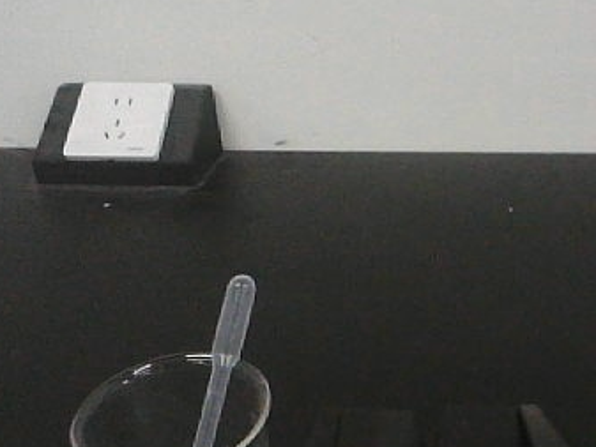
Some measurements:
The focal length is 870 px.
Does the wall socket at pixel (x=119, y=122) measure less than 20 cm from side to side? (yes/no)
yes
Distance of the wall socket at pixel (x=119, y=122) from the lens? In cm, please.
80.2 cm
